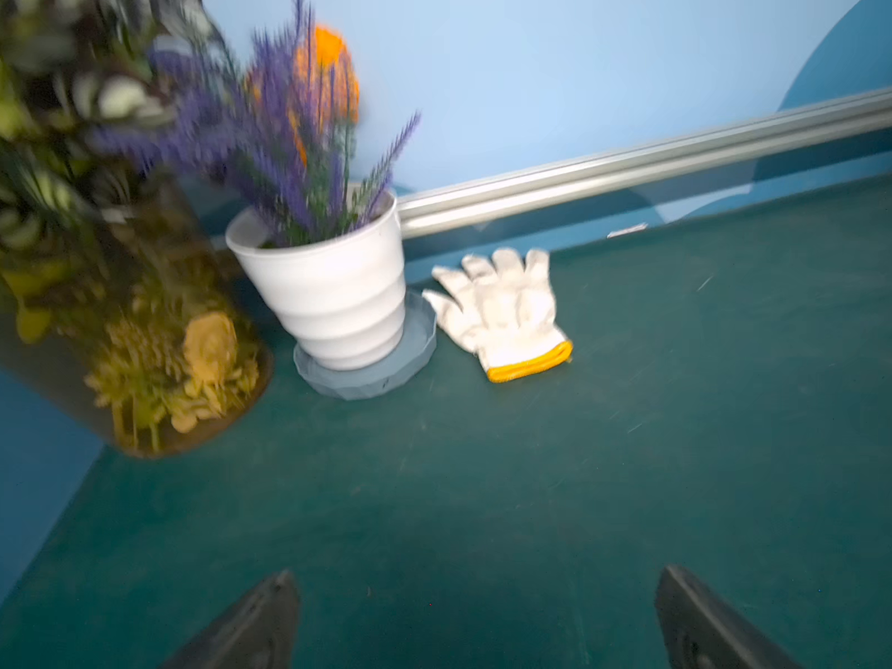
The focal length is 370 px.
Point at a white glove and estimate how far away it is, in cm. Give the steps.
Position in the image: (501, 313)
Opposite edges: (444, 330), (555, 300)
Size in the image = √((555 - 444)² + (330 - 300)²) = 115 px
Actual size ≈ 10.0 cm
Depth = focal length × actual size / size in the image = 370 × 10.0 / 115 = 32.2 cm
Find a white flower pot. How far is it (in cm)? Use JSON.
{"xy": [333, 290], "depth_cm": 25.3}
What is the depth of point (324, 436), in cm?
27.8
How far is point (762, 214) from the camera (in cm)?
39.8
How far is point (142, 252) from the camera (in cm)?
23.4
